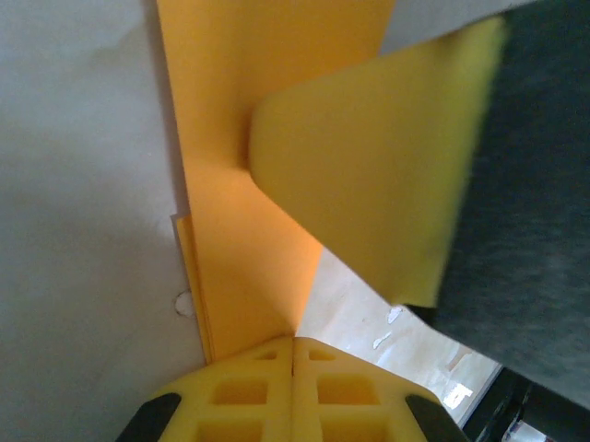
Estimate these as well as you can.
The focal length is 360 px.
Operator: Which is the closer of the two, the spot at column 213, row 247 or the spot at column 383, row 245? Answer in JSON.
Robot: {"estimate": "spot at column 383, row 245"}
Operator: What's the distance to the spot at column 57, row 322 from the camera position? Use centimetres. Answer in JSON.
Robot: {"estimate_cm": 5.5}
Operator: distance from the spot at column 213, row 247 to the spot at column 57, row 322? Use centimetres. Answer in JSON.
Robot: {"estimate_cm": 2.8}
Operator: Which is nearest the camera out of the spot at column 518, row 395 and the spot at column 218, row 231? Answer in JSON.
Robot: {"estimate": "spot at column 218, row 231"}
Operator: Tell me which of the spot at column 374, row 303 and the spot at column 464, row 393 is more distant from the lens. Answer in JSON.
Robot: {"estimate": "spot at column 464, row 393"}
Operator: how far away is the spot at column 374, row 303 from the spot at column 464, row 393
Use centimetres. Answer in JSON.
Robot: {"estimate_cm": 15.5}
